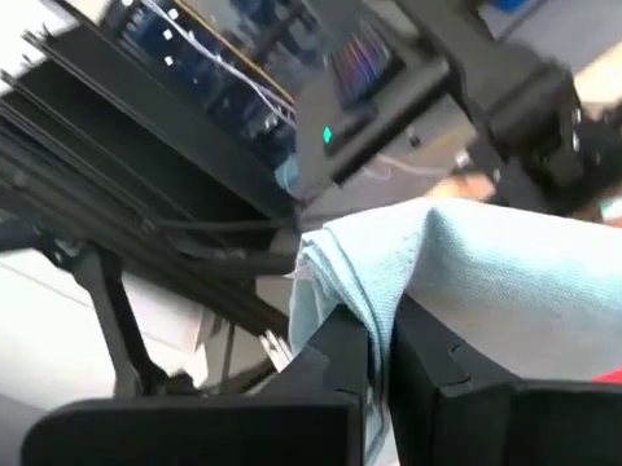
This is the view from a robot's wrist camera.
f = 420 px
In the real scene, the cloth seen at (355, 288) and the spot at (160, 277) are separated by 15.4 inches, point to point.
The cloth seen at (355, 288) sits 3.4 inches from the camera.
In the real scene, the spot at (564, 291) and the spot at (150, 325) are separated by 117.0 inches, point to point.
The nearer to the camera, of the spot at (345, 285) and the spot at (346, 162), is the spot at (345, 285).
The camera is separated from the spot at (564, 291) by 4.4 inches.
The estimated distance from the spot at (345, 285) to the spot at (35, 286) is 111.3 inches.
From the lens, the spot at (160, 277) is about 17.4 inches away.
